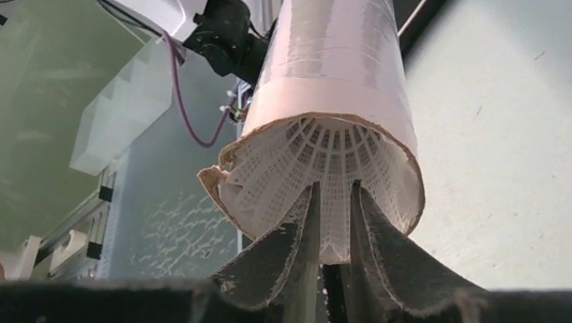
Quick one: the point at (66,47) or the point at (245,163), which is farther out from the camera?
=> The point at (66,47).
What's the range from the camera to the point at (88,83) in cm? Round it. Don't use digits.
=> Two hundred seven centimetres.
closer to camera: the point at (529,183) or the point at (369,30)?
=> The point at (369,30).
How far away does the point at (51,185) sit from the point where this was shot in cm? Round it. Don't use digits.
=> Two hundred thirty centimetres.
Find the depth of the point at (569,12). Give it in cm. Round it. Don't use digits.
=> Thirty-seven centimetres.
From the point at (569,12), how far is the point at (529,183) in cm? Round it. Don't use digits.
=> Sixteen centimetres.
